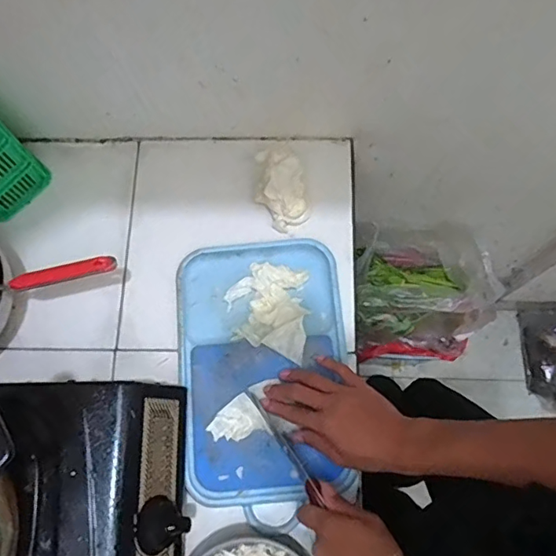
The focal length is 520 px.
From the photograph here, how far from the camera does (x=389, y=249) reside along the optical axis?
1.08m

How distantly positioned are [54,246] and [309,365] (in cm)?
37.2

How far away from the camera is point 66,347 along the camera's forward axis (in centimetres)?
65.7

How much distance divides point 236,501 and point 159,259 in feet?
1.03

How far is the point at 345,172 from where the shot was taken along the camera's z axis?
2.408 feet

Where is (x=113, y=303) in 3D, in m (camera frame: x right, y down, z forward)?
(-0.212, 0.033, 0.672)

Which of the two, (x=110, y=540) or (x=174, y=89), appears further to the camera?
(x=174, y=89)

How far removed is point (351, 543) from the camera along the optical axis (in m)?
0.48

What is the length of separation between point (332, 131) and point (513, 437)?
44.7cm

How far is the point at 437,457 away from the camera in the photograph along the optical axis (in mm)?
485

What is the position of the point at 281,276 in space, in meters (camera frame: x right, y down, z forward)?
(0.004, -0.001, 0.646)

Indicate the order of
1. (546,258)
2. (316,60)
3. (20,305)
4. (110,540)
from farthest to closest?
(546,258), (20,305), (316,60), (110,540)

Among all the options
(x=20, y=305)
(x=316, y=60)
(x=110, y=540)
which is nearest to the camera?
(x=110, y=540)

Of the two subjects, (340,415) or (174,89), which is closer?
(340,415)

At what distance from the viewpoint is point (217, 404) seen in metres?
0.60

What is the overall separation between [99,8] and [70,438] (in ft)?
1.38

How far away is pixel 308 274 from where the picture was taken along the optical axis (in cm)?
65.4

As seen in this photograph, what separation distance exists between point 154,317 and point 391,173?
425mm

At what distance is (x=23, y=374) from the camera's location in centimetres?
64.5

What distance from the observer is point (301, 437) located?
1.890 feet

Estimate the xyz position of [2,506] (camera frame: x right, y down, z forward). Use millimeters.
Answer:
(-228, 189, 431)

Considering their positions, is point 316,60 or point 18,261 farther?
point 18,261

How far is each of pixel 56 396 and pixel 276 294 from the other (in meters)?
0.27
